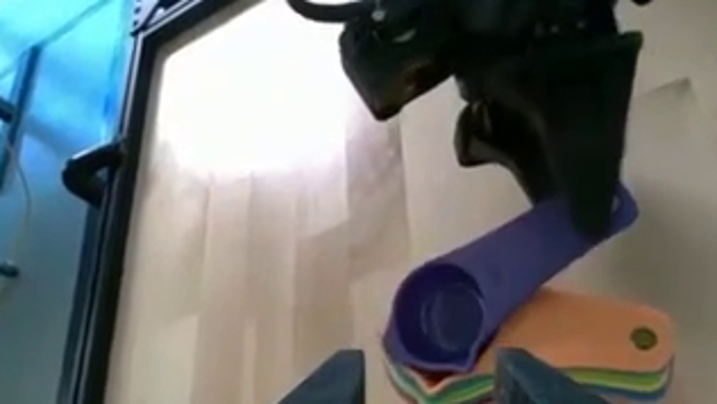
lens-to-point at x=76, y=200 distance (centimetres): 245
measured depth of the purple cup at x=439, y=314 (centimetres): 37
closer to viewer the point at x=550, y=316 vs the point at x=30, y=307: point at x=550, y=316
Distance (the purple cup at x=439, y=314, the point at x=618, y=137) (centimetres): 12
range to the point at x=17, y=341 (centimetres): 226
